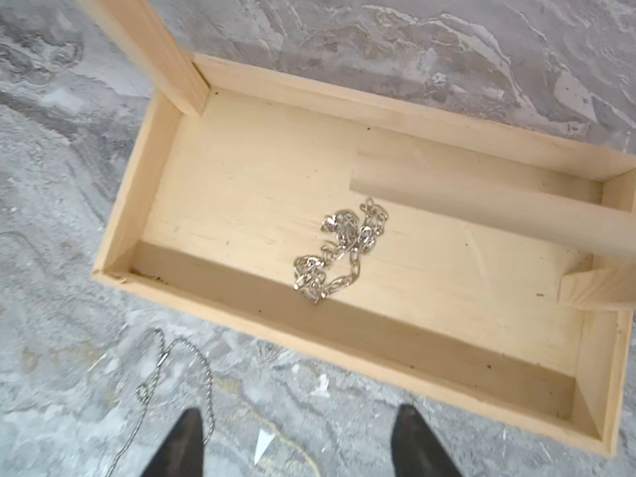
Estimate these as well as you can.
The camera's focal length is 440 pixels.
pixel 166,275 range from camera = 12.2 inches
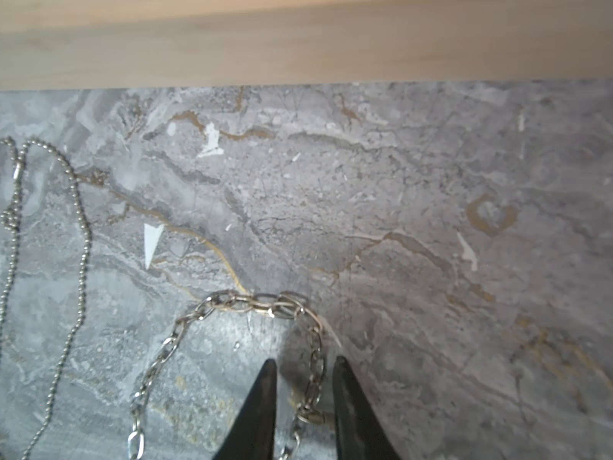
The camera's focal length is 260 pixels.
pixel 441,191 range from camera = 3.5 inches
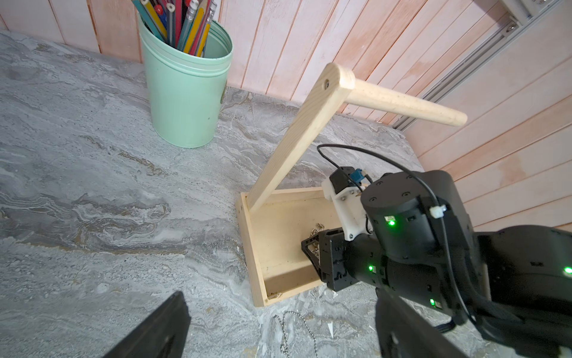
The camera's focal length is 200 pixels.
pixel 121,204 range from camera = 10.5 inches
